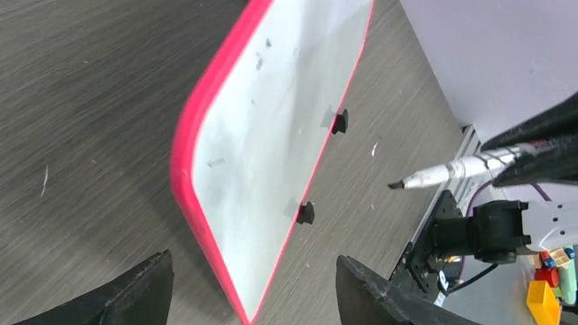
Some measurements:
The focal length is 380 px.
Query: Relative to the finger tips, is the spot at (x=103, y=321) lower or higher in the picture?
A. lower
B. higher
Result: A. lower
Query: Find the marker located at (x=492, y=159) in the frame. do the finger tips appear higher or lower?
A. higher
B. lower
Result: B. lower
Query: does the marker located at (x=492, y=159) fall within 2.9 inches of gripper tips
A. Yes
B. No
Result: B. No
